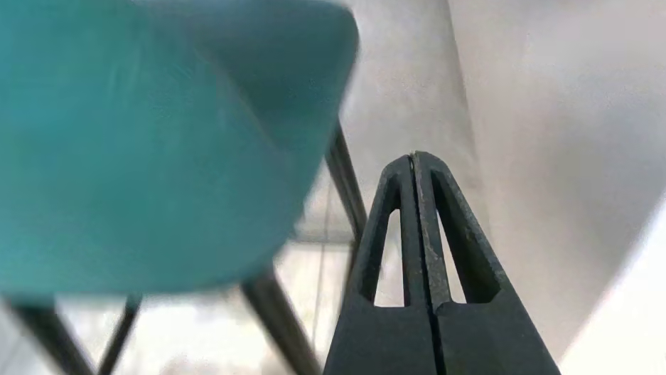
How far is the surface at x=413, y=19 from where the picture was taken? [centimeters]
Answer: 172.3
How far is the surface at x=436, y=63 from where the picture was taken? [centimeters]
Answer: 152.4
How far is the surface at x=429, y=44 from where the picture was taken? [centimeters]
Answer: 160.4
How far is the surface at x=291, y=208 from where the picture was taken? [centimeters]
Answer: 37.1
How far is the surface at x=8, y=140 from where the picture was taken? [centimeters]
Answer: 21.4
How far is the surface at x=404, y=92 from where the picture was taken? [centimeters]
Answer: 145.3
